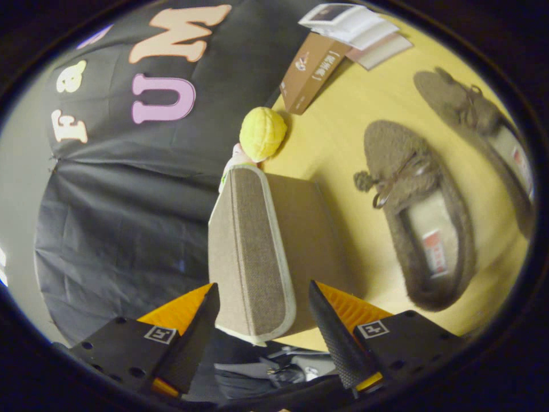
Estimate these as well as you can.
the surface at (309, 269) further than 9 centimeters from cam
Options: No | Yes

Yes

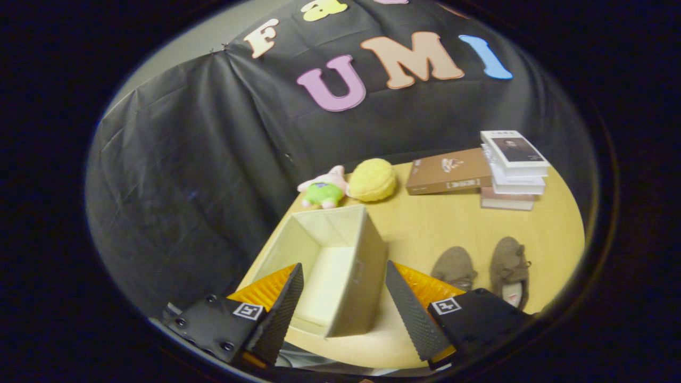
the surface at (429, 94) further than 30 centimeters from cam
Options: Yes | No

Yes

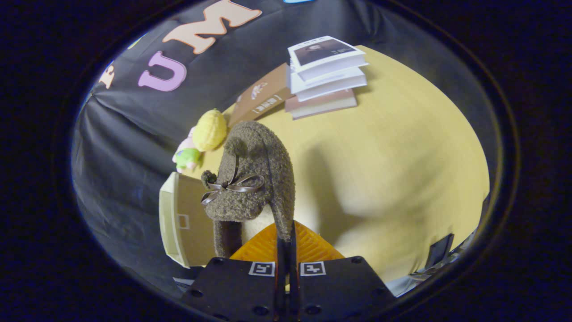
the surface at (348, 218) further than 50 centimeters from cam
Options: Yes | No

No

